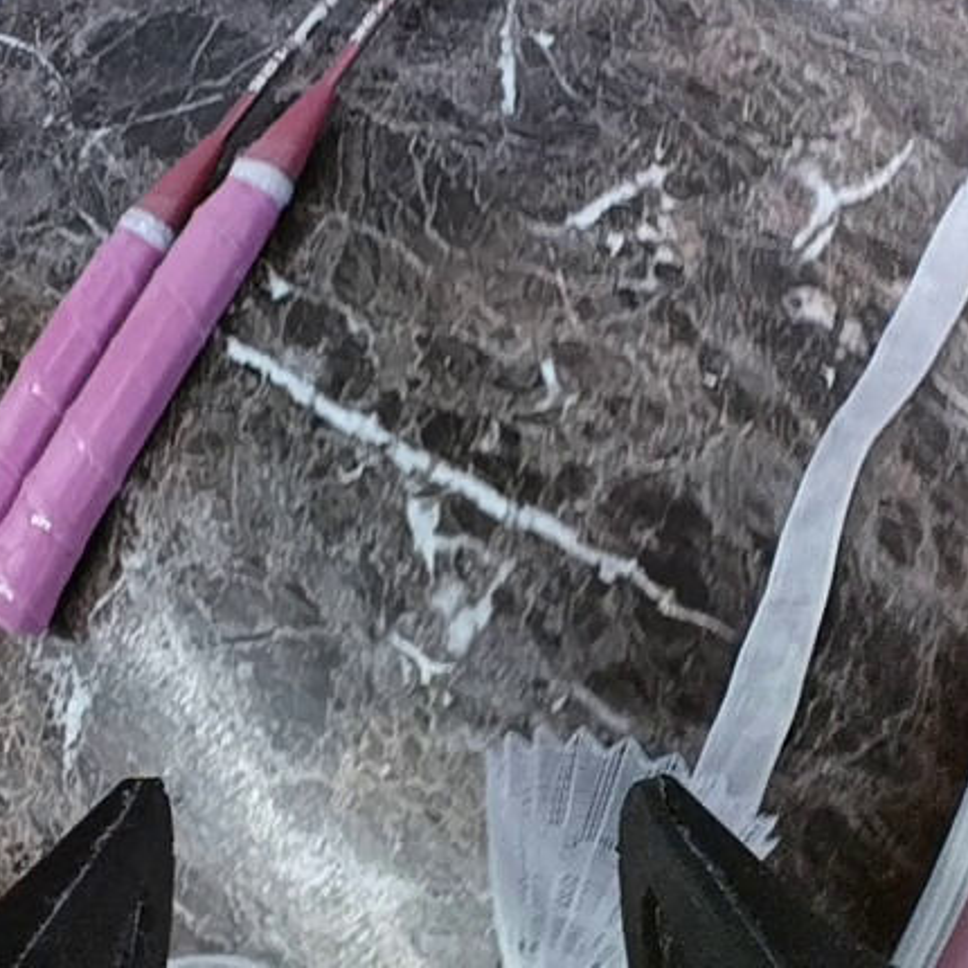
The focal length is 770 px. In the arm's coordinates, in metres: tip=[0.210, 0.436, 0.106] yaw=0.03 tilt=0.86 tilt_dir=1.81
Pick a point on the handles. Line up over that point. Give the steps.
Handles: pixel (100, 417)
Where the gripper would land: (484, 777)
Offset right in the picture ≈ -0.109 m
Offset up in the picture ≈ 0.100 m
Picture right, in the arm's axes = (cos(yaw), sin(yaw)) = (cos(0.03), sin(0.03)) = (1.000, 0.030)
Picture up, in the arm's axes = (-sin(yaw), cos(yaw)) = (-0.030, 1.000)
Move = offset right × picture right + offset up × picture up = -0.109 × (1.000, 0.030) + 0.100 × (-0.030, 1.000) = (-0.112, 0.097) m
Target = tip + move = (0.210, 0.436) + (-0.112, 0.097) = (0.098, 0.533) m
Length of the move = √((-0.112)² + 0.097²) = 0.148 m
Lined up before moving (within 0.02 m)? 0.148 ≥ 0.02, so no
